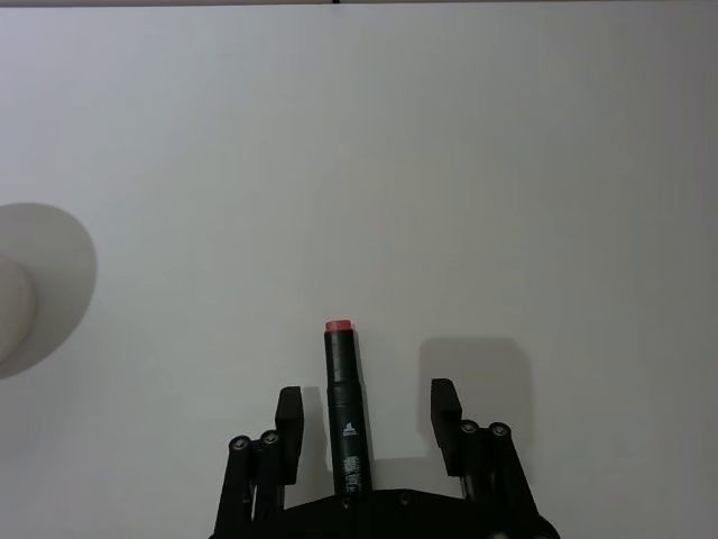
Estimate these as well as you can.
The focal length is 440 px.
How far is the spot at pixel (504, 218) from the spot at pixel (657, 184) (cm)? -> Straight line: 9.9 centimeters.
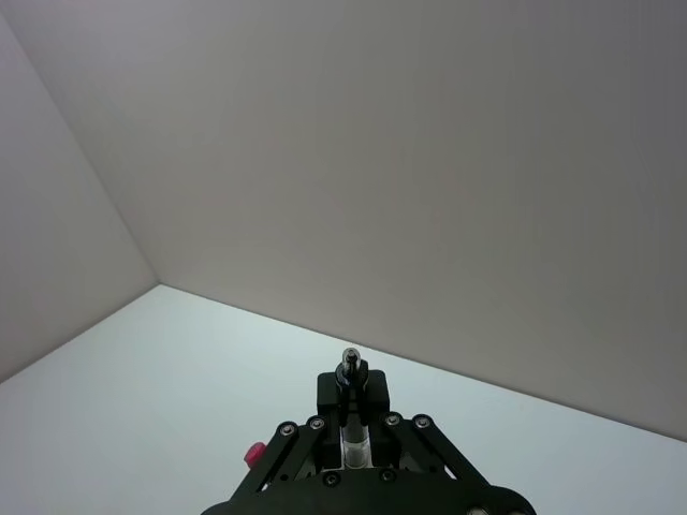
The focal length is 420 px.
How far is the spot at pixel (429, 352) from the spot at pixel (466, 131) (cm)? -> Straight line: 25.5 centimeters.
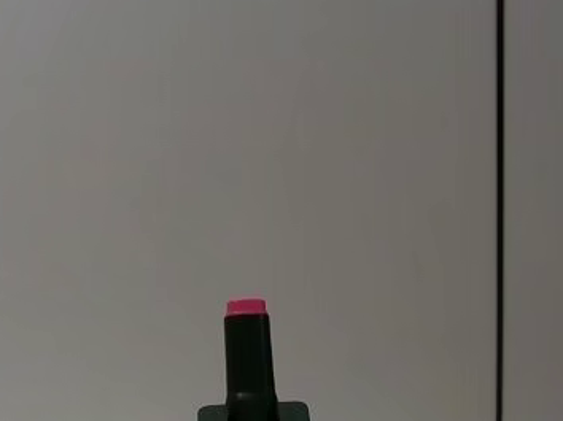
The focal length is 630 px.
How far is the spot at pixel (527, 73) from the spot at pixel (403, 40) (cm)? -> Straight line: 6.3 centimeters.
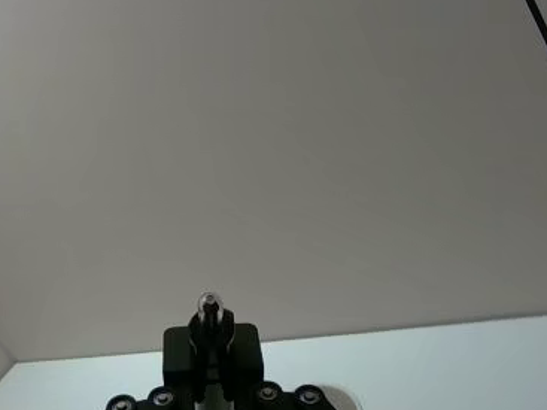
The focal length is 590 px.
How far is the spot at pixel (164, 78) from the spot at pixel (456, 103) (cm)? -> Straight line: 23.6 centimeters.
